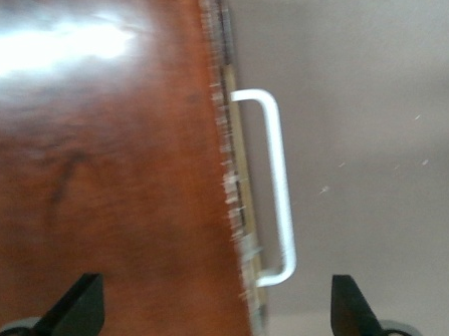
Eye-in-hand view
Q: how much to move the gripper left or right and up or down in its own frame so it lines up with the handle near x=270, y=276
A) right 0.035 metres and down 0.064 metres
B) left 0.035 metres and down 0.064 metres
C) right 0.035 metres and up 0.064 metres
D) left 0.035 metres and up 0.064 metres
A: A
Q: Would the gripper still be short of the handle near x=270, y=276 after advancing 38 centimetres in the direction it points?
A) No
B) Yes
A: A
